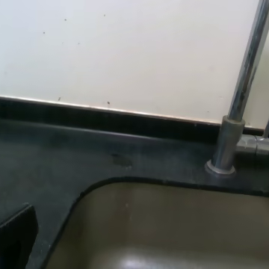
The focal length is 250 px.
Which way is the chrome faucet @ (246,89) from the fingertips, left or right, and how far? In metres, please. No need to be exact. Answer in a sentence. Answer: Relative to the jaws, the side-to-side position of the chrome faucet @ (246,89) is 0.13 m to the right.
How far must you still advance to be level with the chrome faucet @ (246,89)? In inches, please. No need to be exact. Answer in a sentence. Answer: The approach-axis offset between the TCP and the chrome faucet @ (246,89) is 11 in.
